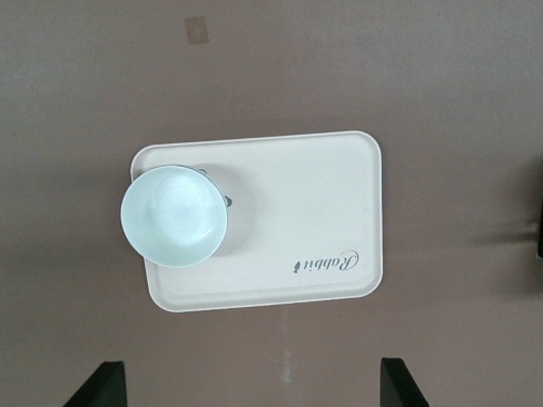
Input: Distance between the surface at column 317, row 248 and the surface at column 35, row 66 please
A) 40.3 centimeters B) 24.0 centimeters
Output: A)
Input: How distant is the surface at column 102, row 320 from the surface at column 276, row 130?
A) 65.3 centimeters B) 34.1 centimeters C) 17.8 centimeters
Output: B)
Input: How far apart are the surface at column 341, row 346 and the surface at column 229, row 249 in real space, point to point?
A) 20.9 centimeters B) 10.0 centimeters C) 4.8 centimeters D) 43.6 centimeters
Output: A)
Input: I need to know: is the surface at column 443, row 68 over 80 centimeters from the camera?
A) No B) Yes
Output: A)
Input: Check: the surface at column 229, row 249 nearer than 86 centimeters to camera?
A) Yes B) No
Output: A)
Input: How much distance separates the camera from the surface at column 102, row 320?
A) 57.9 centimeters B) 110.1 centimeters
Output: A)
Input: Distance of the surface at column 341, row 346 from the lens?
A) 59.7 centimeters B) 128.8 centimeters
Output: A)
